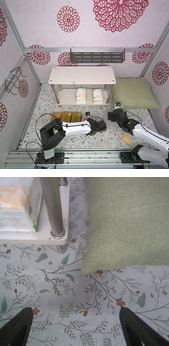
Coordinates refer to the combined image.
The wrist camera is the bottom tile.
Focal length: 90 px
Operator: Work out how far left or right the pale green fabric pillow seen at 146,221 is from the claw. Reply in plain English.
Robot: The lateral move that lines the hand up with the pale green fabric pillow seen at 146,221 is 10.9 centimetres right.
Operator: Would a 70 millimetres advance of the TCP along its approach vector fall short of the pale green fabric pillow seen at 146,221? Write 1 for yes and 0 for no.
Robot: 1
